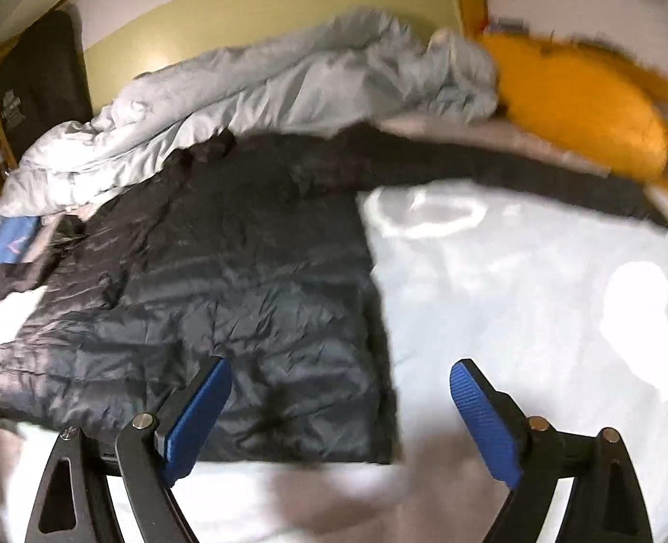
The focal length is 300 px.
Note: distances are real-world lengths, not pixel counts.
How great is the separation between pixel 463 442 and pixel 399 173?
1.065 feet

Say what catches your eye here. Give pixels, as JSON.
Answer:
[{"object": "orange pillow", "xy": [580, 102]}]

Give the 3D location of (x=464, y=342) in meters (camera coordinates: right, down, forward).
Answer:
(0.093, 0.050, 0.191)

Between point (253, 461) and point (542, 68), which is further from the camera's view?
point (542, 68)

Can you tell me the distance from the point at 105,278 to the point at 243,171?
0.26 m

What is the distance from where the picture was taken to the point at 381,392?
0.17 meters

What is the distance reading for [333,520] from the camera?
0.388 feet

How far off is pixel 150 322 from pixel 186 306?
38 millimetres

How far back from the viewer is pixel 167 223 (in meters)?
0.38

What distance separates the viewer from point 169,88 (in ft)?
1.82

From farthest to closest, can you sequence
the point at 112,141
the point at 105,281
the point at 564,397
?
the point at 112,141 > the point at 105,281 > the point at 564,397

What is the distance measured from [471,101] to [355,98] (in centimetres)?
30.0

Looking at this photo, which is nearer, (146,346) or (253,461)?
(253,461)

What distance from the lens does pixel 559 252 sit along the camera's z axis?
23.1 cm

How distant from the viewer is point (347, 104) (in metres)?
0.60

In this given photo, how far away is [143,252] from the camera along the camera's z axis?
13.18 inches

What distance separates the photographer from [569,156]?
1.307 feet

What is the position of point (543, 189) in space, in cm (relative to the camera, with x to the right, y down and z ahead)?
(27.5, -11.0, 30.7)
